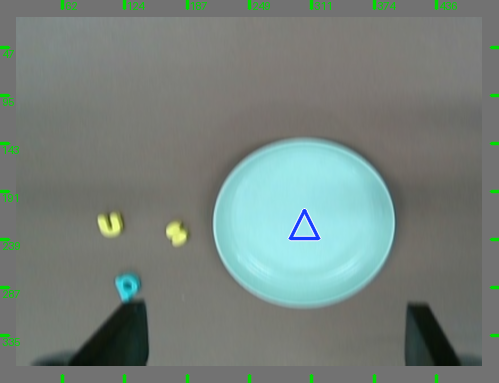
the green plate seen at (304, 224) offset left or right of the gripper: 7 mm to the right
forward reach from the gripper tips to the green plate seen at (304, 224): 332 mm
